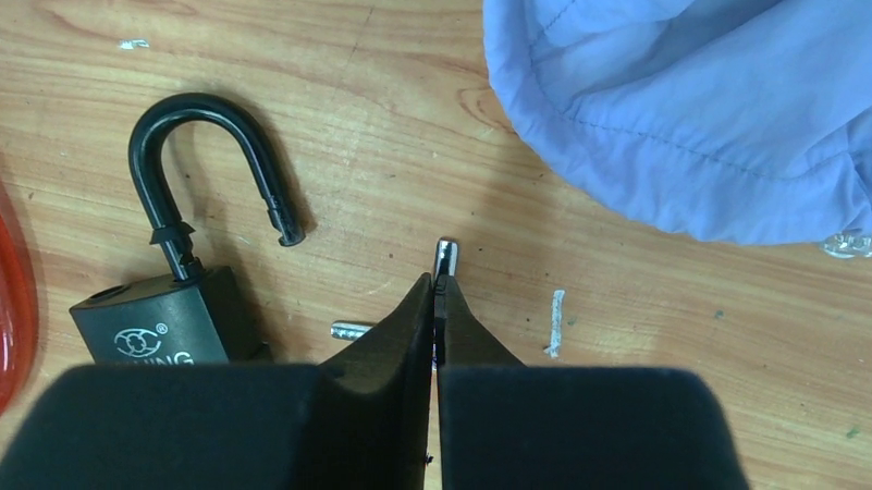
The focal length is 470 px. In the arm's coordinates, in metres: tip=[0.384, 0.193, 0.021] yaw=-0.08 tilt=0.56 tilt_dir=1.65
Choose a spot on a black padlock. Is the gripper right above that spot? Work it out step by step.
Black padlock: pixel (168, 320)
Going straight down, the gripper lands at: (440, 280)
Error right in the picture ≈ -0.080 m
Error up in the picture ≈ -0.005 m
Picture right, in the arm's axes = (cos(yaw), sin(yaw)) = (cos(-0.08), sin(-0.08)) = (0.997, -0.080)
Picture up, in the arm's axes = (-sin(yaw), cos(yaw)) = (0.080, 0.997)
Move = error right × picture right + error up × picture up = -0.080 × (0.997, -0.080) + (-0.005) × (0.080, 0.997) = (-0.080, 0.001) m
Target = tip + move = (0.384, 0.193) + (-0.080, 0.001) = (0.304, 0.194) m
Distance to move = √((-0.080)² + 0.001²) = 0.080 m
Lined up (within 0.02 m)? 0.080 ≥ 0.02, so no
